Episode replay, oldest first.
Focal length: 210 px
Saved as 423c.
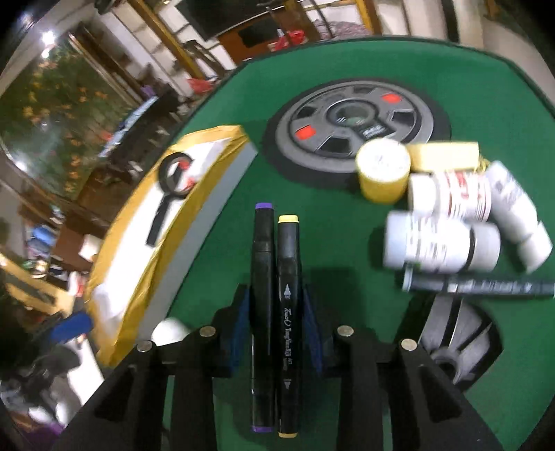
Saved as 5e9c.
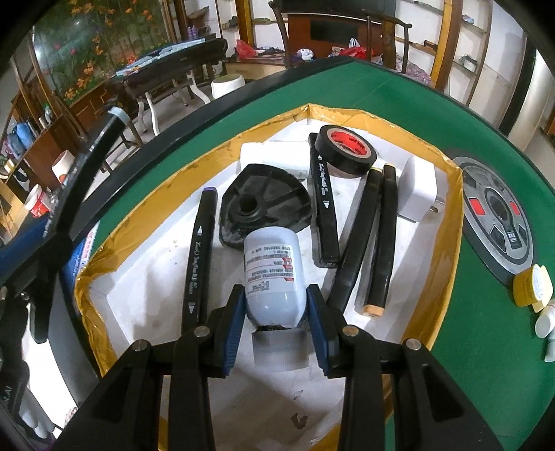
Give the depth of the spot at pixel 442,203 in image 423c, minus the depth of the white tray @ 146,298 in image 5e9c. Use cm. -3.6 centimeters
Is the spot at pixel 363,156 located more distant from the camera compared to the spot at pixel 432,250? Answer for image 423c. yes
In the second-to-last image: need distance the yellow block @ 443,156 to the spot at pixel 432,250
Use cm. 6.3 centimeters
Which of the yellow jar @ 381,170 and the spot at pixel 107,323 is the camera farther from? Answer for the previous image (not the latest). the spot at pixel 107,323
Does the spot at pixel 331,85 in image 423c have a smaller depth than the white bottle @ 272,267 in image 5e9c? no
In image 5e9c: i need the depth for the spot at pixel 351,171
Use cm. 17.8 centimeters
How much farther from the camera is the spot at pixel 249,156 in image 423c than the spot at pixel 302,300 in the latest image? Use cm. 12.4 centimeters
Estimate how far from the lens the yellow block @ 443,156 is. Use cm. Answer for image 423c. 9.8 centimeters
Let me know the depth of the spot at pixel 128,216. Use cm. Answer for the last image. 12.6 centimeters
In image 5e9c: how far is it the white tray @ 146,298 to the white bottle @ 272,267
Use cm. 10.3 centimeters
